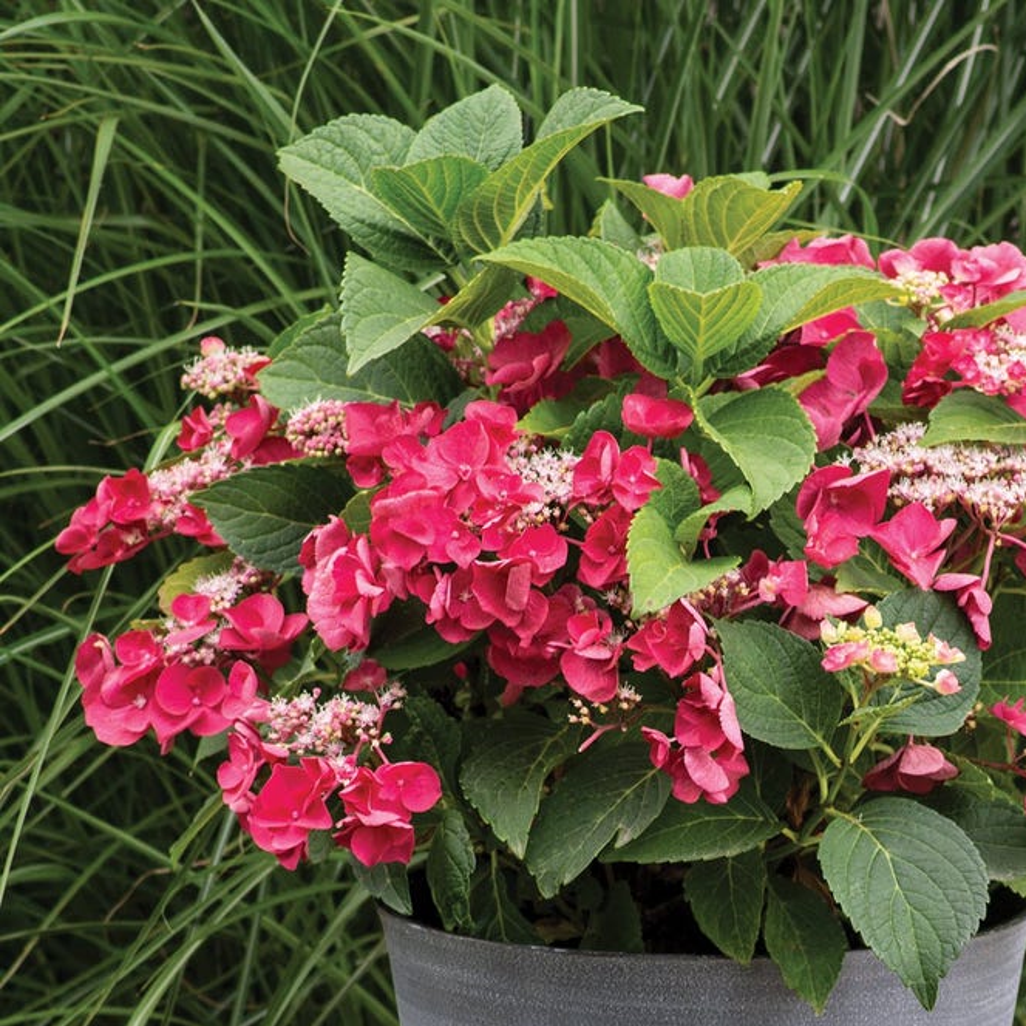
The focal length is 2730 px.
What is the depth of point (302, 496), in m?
1.665
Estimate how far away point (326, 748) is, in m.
1.545
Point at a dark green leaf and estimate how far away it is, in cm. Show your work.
Location: (906, 886)
Edge pixels: (864, 804), (947, 968)
Apparent size = sqrt((947 - 864)**2 + (968 - 804)**2) = 184 px
Physical size ~ 10.1 cm
Depth = focal length * physical size / apparent size = 2730 * 10.1 / 184 = 149.9 cm
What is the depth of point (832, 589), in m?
1.580
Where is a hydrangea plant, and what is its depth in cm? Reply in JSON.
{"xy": [697, 570], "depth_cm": 148.2}
